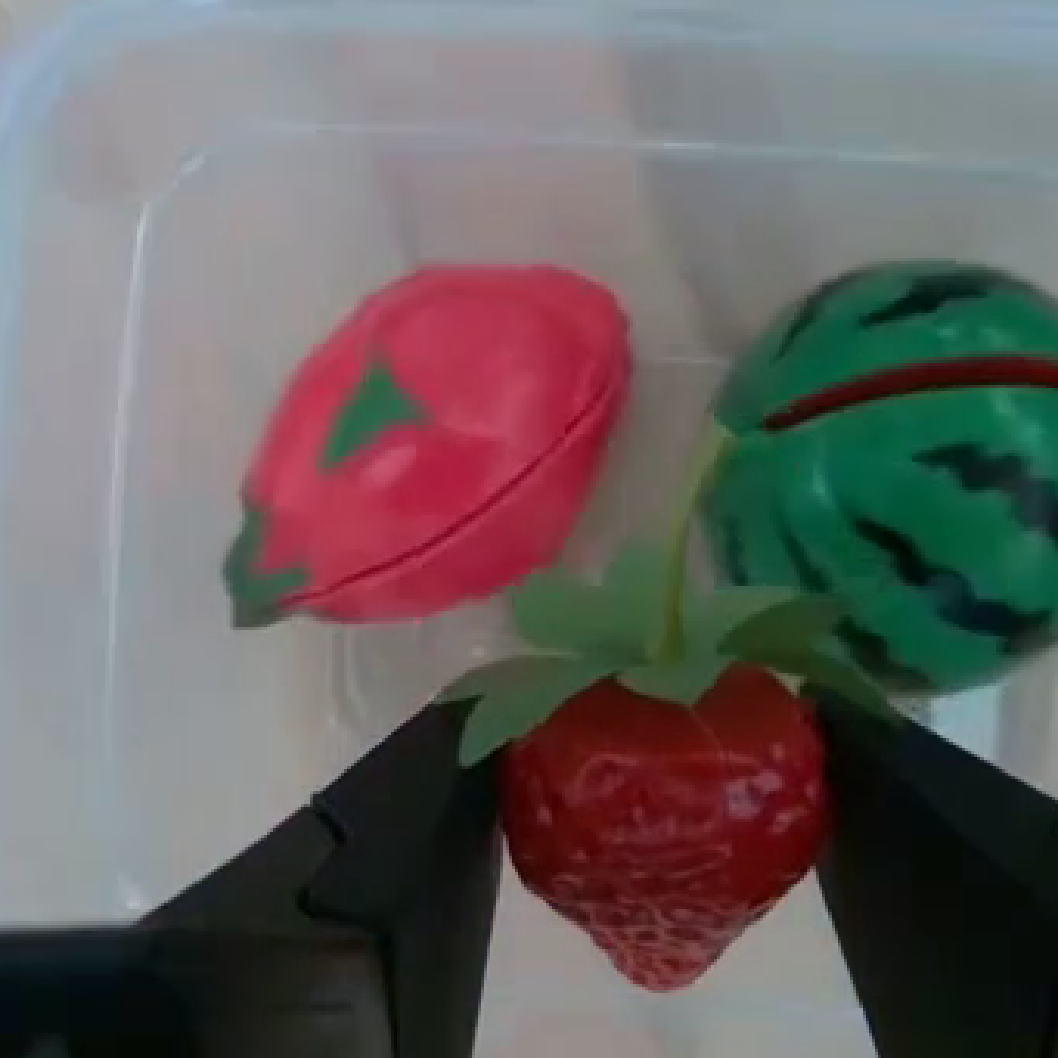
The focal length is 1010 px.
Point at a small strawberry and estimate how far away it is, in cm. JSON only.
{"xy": [665, 755], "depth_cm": 8.7}
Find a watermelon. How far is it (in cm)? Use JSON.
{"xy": [919, 491], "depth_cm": 13.3}
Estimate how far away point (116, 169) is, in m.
0.196
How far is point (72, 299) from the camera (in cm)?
19.6
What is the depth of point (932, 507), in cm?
13.3
